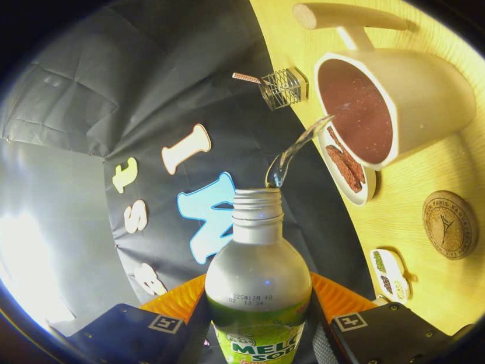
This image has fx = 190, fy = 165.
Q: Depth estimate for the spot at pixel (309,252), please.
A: roughly 21.6 in
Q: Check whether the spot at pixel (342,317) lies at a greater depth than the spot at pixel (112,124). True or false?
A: false
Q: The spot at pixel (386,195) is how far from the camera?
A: roughly 9.0 in
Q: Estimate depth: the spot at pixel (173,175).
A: roughly 32.8 in
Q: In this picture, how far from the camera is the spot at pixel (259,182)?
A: roughly 26.1 in
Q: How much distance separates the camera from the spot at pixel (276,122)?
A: roughly 27.0 in
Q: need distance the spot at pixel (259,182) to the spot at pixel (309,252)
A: roughly 12.5 in
